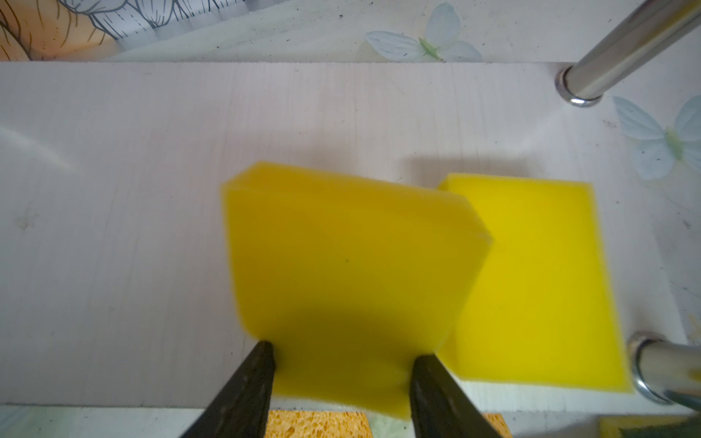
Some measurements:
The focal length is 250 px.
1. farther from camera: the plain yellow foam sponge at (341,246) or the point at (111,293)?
The point at (111,293).
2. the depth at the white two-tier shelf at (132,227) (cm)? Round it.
About 15 cm.
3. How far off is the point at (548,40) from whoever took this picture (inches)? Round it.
About 10 in.
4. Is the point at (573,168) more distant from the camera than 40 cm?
No.
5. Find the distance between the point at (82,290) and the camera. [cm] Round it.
About 14 cm.
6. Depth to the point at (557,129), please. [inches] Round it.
About 6 in.
